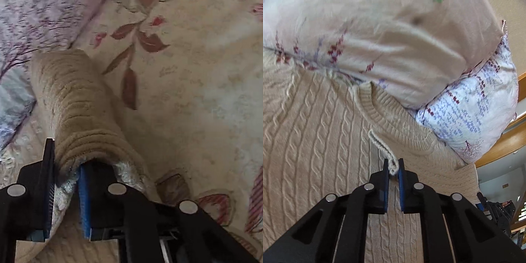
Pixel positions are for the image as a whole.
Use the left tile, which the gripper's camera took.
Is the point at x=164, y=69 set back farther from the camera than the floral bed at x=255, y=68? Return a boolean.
true

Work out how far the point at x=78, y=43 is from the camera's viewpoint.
24.7 centimeters

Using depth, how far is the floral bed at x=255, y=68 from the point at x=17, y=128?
28.5 centimeters

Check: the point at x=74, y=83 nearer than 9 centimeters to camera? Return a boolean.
false

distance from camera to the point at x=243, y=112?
11.2 centimeters

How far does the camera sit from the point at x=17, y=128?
28.7 centimeters

